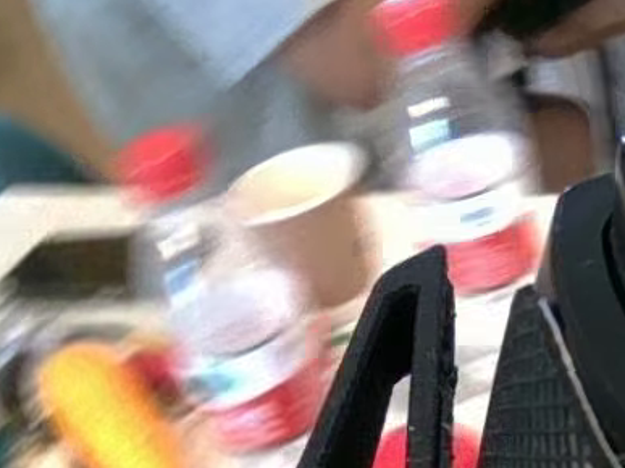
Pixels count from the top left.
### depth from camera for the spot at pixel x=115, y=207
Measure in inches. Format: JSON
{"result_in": 36.4}

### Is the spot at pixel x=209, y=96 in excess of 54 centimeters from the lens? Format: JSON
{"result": true}

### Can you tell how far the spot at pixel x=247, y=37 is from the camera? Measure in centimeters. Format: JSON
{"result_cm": 76.3}

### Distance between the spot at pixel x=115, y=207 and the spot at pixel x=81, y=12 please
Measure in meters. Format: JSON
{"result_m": 0.160}

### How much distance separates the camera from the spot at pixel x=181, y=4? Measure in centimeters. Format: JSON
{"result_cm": 78.0}

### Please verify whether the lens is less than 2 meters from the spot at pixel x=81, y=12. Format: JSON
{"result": true}

